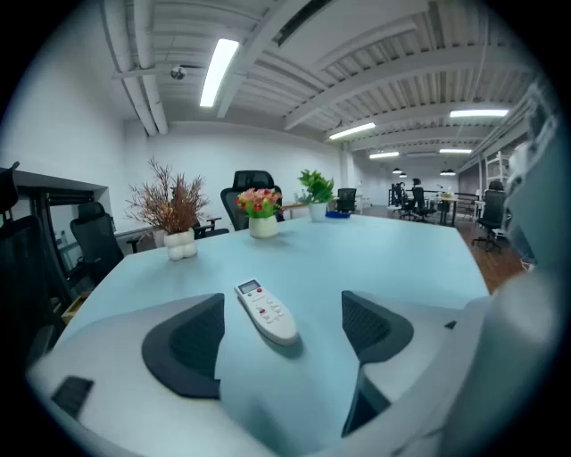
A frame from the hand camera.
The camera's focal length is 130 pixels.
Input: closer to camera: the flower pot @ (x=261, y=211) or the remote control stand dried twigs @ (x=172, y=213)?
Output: The remote control stand dried twigs
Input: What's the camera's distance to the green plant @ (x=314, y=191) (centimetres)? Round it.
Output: 80 cm
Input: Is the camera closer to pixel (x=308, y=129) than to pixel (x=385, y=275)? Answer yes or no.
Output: No
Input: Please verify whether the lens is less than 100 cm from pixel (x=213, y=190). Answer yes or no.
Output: No
